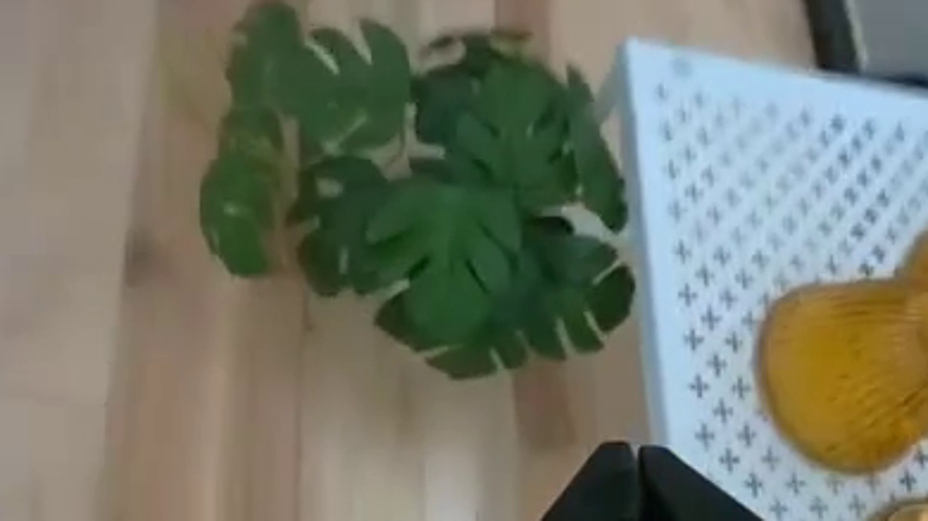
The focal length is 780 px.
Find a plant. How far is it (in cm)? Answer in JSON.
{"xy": [427, 172], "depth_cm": 27.2}
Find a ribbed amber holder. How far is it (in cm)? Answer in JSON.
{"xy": [876, 348], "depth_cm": 23.5}
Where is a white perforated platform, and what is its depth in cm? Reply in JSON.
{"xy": [795, 170], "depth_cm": 29.8}
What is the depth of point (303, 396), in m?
0.344
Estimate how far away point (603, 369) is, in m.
0.398
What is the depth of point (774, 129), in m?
0.300
